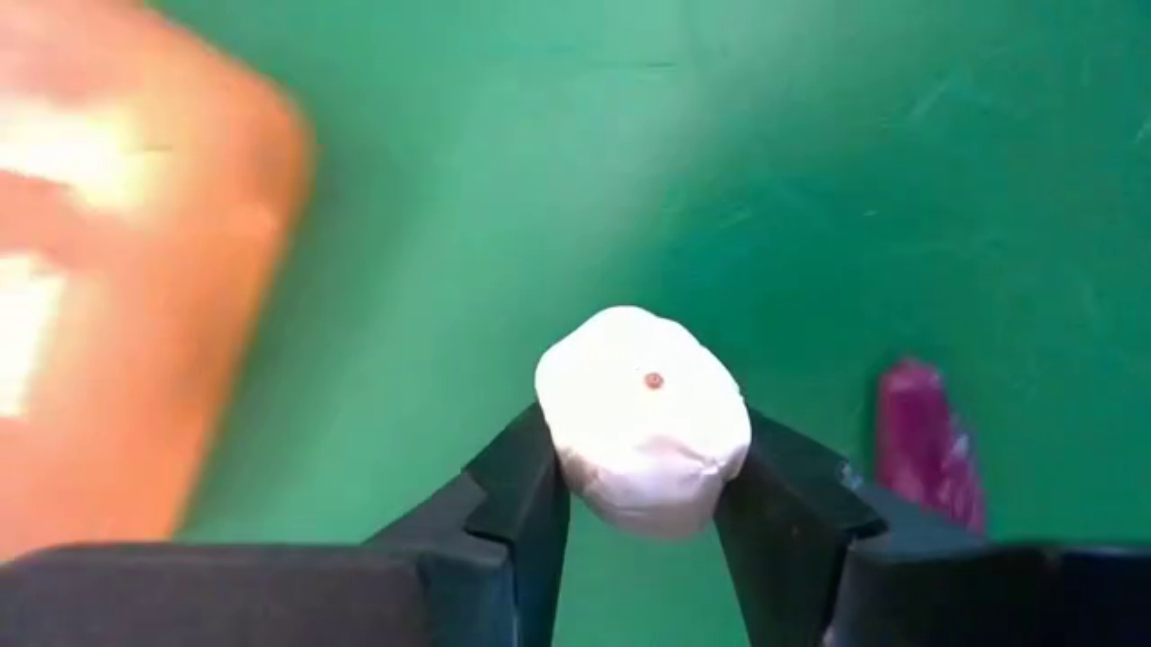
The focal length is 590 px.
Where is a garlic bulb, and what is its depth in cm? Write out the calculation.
Pixel: (642, 441)
Opposite edges: (562, 341), (718, 498)
Span in the image = √((718 − 562)² + (498 − 341)²) = 221 px
True span ≈ 3.4 cm
Depth = focal length × true span / span in the image = 590 × 3.4 / 221 = 9.1 cm
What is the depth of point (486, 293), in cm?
14.8
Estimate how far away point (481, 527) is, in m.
0.061
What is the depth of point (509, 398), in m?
0.153
